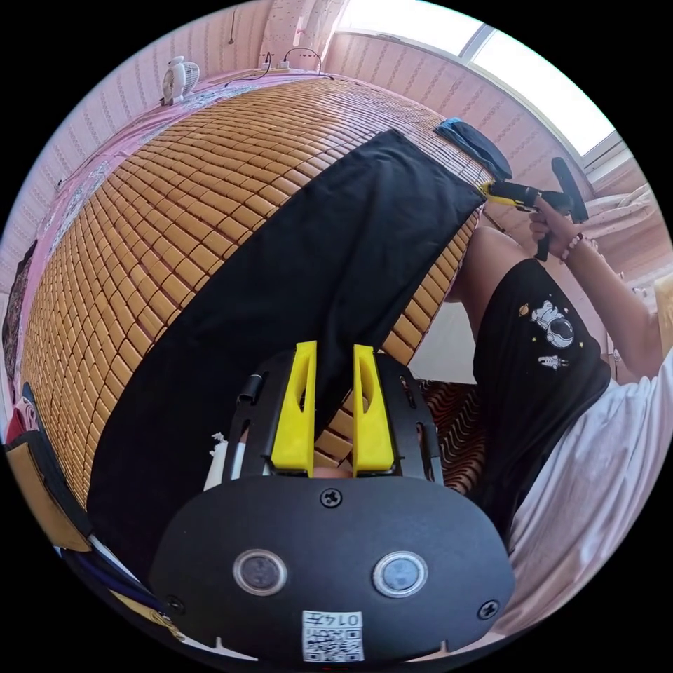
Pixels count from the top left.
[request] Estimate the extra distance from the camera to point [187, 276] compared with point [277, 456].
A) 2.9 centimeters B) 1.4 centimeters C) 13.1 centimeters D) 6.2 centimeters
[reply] C
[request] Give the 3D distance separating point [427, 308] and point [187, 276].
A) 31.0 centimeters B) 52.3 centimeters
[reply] A
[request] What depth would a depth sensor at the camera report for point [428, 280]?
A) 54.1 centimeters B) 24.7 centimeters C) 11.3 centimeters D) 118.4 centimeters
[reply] B
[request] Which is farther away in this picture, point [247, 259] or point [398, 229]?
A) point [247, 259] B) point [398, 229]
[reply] B
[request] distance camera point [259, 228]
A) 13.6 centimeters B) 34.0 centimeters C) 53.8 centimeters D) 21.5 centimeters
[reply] D
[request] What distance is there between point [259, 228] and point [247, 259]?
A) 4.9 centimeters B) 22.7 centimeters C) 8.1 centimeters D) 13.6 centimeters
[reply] A
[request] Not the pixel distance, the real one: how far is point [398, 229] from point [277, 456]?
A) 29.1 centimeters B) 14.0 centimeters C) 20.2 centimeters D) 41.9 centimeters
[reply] A
